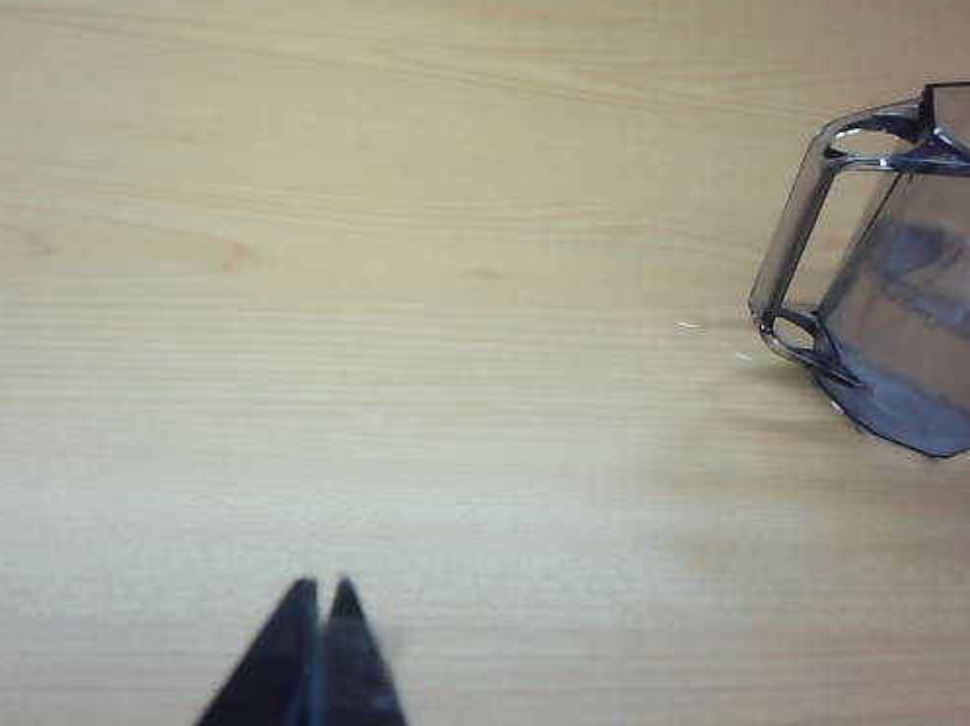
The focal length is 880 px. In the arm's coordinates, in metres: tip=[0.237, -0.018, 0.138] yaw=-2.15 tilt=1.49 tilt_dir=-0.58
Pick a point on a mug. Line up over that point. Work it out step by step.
Mug: pixel (906, 341)
Spot straight below the gripper: below the picture
Gap right in the picture ≈ 0.169 m
Gap up in the picture ≈ 0.160 m
Picture right, in the arm's axes = (cos(yaw), sin(yaw)) = (cos(-2.15), sin(-2.15)) = (-0.547, -0.837)
Picture up, in the arm's axes = (-sin(yaw), cos(yaw)) = (0.837, -0.547)
Move = gap right * picture right + gap up * picture up = 0.169 * (-0.547, -0.837) + 0.160 * (0.837, -0.547) = (0.041, -0.229) m
Goal = tip + move = (0.237, -0.018) + (0.041, -0.229) = (0.278, -0.247) m
Length of the move = sqrt(0.041^2 + (-0.229)^2) = 0.233 m
Lined up before the move (within 0.02 m)? 0.233 >= 0.02, so no
